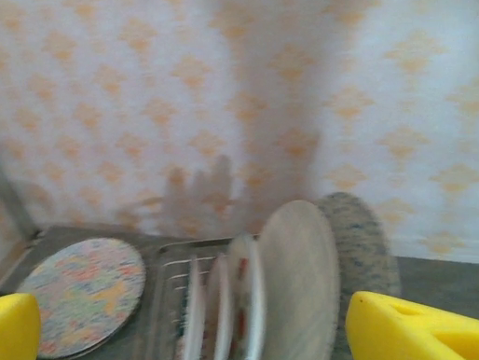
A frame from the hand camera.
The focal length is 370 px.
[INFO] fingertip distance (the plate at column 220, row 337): 32.4 centimetres
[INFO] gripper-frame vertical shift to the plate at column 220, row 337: down: 25.2 centimetres
